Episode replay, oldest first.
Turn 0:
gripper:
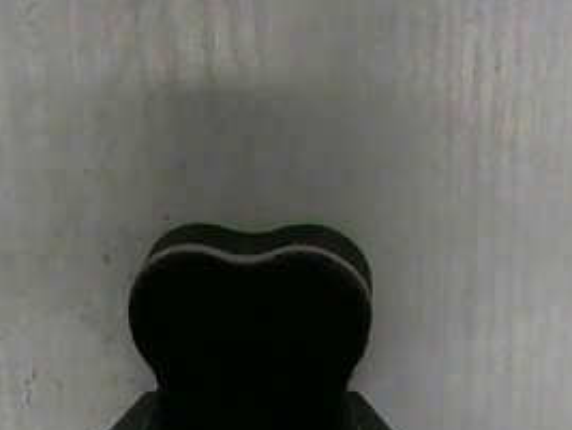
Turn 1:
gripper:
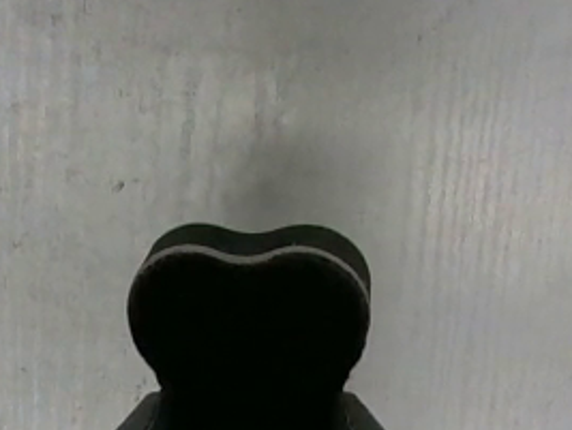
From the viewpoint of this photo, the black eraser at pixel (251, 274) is 13.1 cm away.
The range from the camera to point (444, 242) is 20.8 cm.
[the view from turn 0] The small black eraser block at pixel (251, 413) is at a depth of 13.6 cm.
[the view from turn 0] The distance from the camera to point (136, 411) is 12.8 cm.
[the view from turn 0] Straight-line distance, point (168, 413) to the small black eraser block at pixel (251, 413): 1.4 cm.
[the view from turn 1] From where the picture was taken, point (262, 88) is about 20.6 cm away.
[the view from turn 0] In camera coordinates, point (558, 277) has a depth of 15.0 cm.
